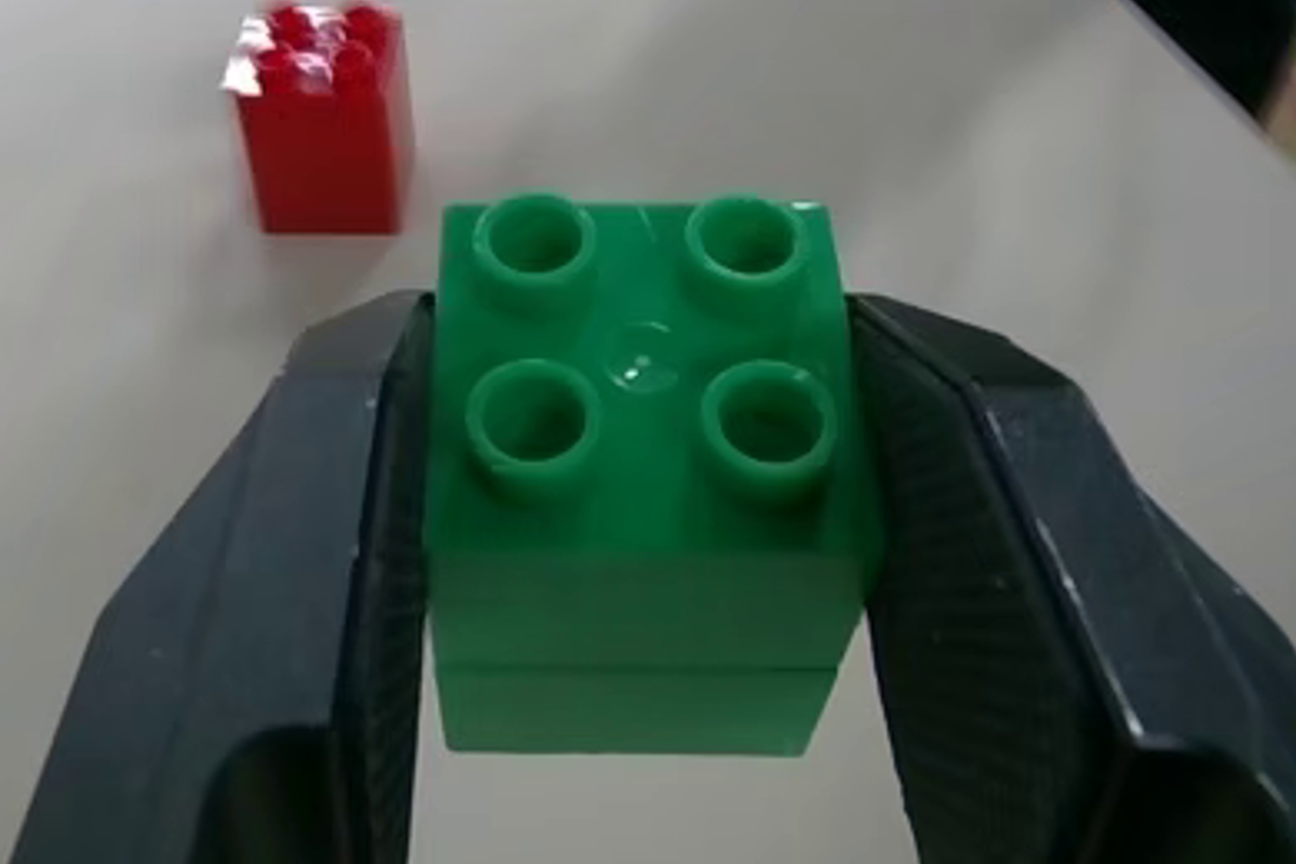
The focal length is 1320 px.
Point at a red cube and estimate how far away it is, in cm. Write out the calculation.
Pixel: (320, 84)
Endpoints: (313, 6), (323, 235)
Span in pixels = √((323 - 313)² + (235 - 6)²) = 229 px
Real span ≈ 4.9 cm
Depth = focal length × real span / span in pixels = 1320 × 4.9 / 229 = 28.2 cm
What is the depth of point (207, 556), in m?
0.067
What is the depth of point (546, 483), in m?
0.086
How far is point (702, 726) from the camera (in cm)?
10.7
